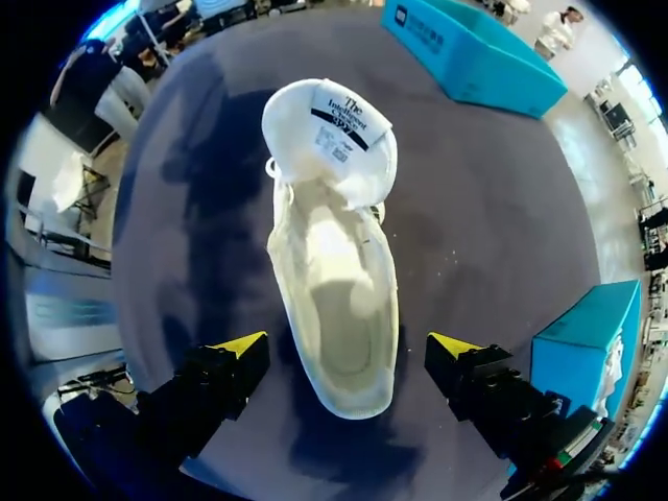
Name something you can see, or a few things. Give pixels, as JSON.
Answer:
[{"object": "white lace-up sneaker", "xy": [334, 283]}]

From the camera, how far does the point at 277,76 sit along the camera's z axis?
27.2 centimetres

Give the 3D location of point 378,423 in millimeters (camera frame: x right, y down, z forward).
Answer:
(36, 199, 206)

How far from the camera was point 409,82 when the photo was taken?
278mm

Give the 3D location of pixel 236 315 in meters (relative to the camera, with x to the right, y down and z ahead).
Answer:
(-0.125, 0.066, 0.217)

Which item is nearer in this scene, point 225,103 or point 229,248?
point 229,248

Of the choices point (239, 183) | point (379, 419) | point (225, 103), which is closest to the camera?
point (379, 419)

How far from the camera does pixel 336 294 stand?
8.73 inches

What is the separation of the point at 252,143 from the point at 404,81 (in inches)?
10.59

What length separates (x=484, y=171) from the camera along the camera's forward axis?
0.842ft

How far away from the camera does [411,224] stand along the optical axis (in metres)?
0.239

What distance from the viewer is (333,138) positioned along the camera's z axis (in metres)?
0.107

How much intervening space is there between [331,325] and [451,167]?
24.7 cm

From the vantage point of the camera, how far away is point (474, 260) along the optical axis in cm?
23.7

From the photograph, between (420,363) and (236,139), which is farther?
(236,139)

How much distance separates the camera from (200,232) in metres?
0.228

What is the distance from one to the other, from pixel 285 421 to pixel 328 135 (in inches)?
11.30

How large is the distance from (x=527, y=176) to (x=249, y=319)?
0.462 meters
